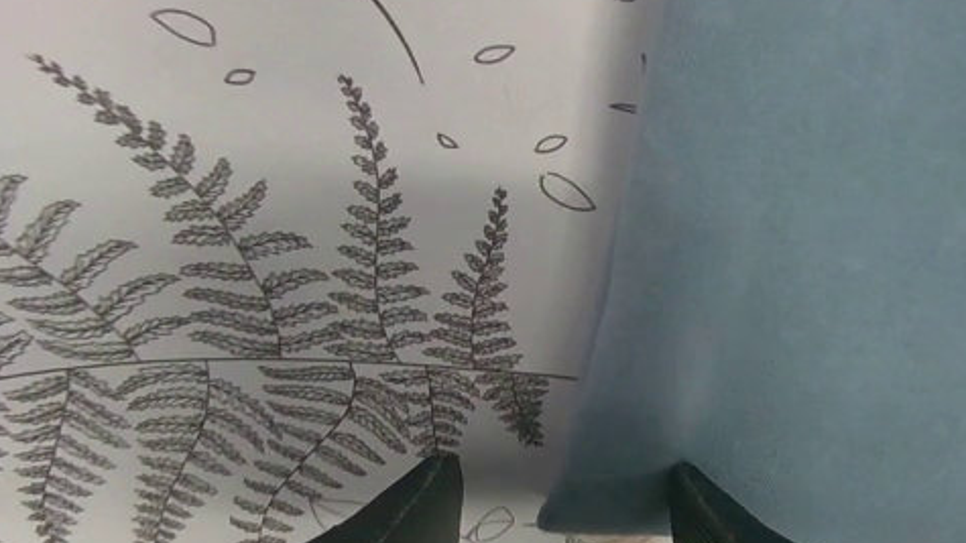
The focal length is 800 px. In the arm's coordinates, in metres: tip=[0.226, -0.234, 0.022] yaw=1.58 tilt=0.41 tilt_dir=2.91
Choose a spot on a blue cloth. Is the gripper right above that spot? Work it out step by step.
Blue cloth: pixel (918, 299)
Going straight down, the gripper lands at: (556, 469)
Error right in the image ≈ 0.059 m
Error up in the image ≈ 0.036 m
Image right, in the arm's axes = (cos(yaw), sin(yaw)) = (cos(1.58), sin(1.58)) = (-0.009, 1.000)
Image up, in the arm's axes = (-sin(yaw), cos(yaw)) = (-1.000, -0.009)
Move = error right · image right + error up · image up = 0.059 · (-0.009, 1.000) + 0.036 · (-1.000, -0.009) = (-0.037, 0.059) m
New position = tip + move = (0.226, -0.234) + (-0.037, 0.059) = (0.189, -0.175) m
Distance to move = √((-0.037)² + 0.059²) = 0.070 m
Lined up (within 0.02 m)? 0.070 ≥ 0.02, so no
